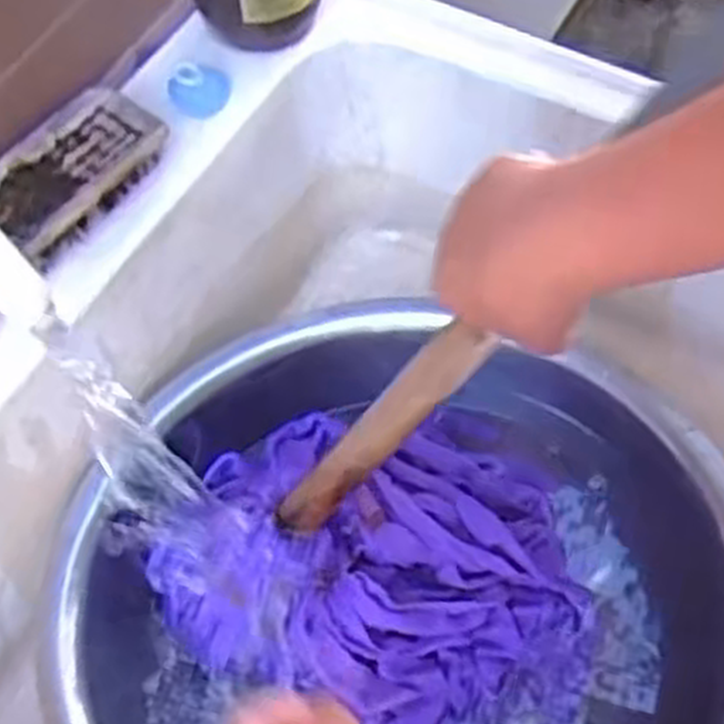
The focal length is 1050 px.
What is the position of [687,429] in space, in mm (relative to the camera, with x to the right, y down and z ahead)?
(207, 42, 653)

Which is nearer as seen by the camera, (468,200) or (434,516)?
(468,200)

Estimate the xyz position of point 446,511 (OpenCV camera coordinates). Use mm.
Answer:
(51, 91, 637)

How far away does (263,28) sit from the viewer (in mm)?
699

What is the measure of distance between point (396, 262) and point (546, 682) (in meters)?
0.352

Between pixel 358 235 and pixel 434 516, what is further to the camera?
pixel 358 235

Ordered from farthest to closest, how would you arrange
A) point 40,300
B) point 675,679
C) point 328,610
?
1. point 675,679
2. point 328,610
3. point 40,300

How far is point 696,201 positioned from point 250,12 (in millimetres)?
403

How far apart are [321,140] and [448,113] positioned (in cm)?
8.9

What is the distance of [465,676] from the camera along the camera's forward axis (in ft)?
2.089

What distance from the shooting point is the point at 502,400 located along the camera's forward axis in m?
0.735

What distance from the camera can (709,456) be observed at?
2.092 ft

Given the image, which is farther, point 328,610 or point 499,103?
point 499,103

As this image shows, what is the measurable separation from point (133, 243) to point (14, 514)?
0.169 meters

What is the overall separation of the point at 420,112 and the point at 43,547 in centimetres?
38.3

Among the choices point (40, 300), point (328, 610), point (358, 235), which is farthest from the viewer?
point (358, 235)

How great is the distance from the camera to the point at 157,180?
2.123ft

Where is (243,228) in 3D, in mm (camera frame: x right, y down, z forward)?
(-78, -89, 722)

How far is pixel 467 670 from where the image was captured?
0.638 metres

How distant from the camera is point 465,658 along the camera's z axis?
2.097ft

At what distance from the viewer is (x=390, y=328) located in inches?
27.87

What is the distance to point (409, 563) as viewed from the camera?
629mm

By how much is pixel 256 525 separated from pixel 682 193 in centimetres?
37.3
